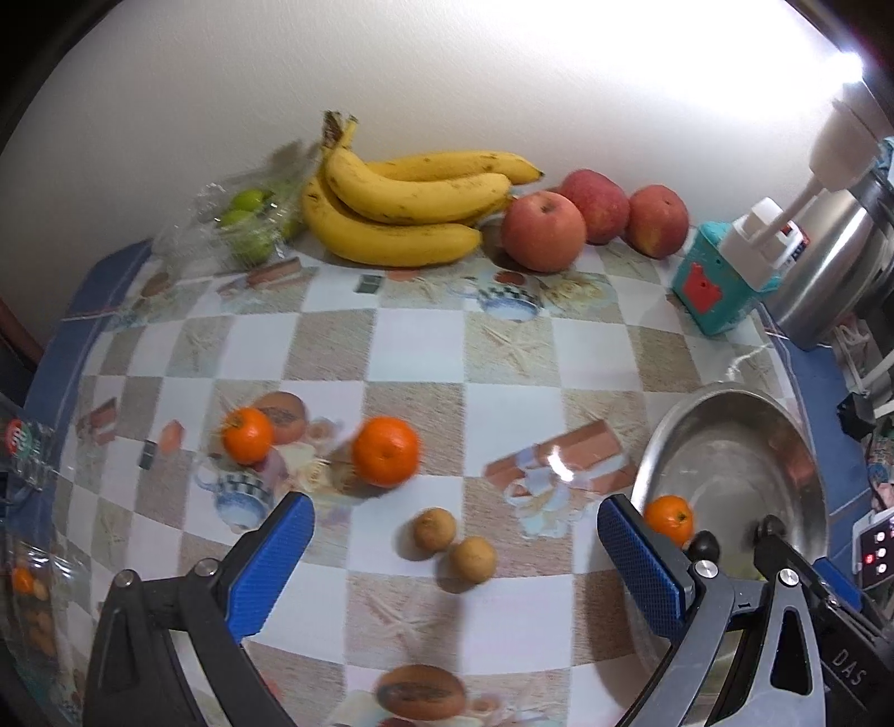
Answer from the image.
If a scanner moves across this frame right to left, which of the orange at pixel (386, 445) or the dark round fruit at pixel (703, 548) gets scanned earlier? -> The dark round fruit
Is the steel bowl at pixel (727, 450) neither right of the centre nor in the exact middle of the photo? -> No
An arrow in the image starts at the dark round fruit at pixel (703, 548) and ends at the orange at pixel (386, 445). Ignoring vertical movement, which way does it point, right or left? -> Left
If someone looks at this photo as it is, which side, left or right, should they search for the steel bowl at pixel (727, 450)? -> Right
